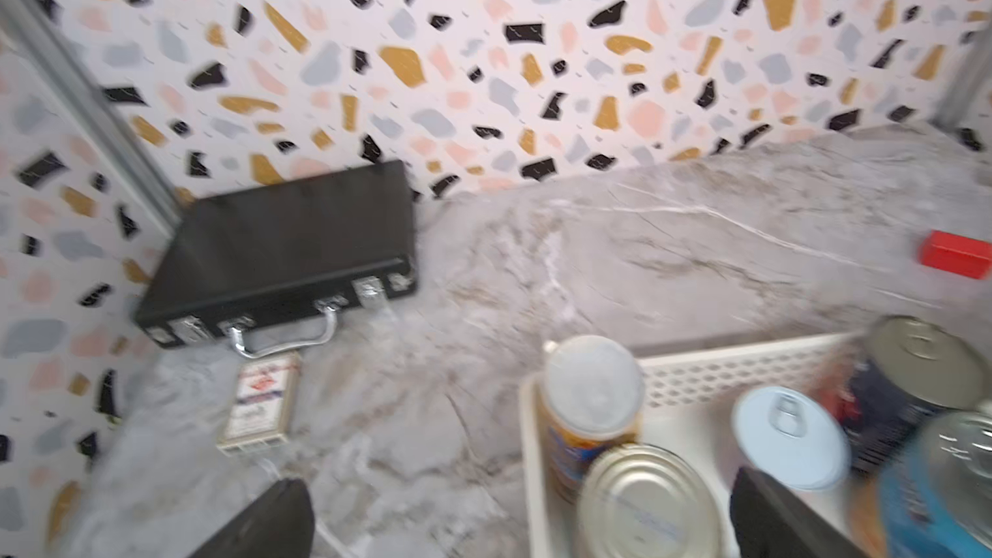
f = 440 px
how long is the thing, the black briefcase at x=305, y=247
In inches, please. 11.6
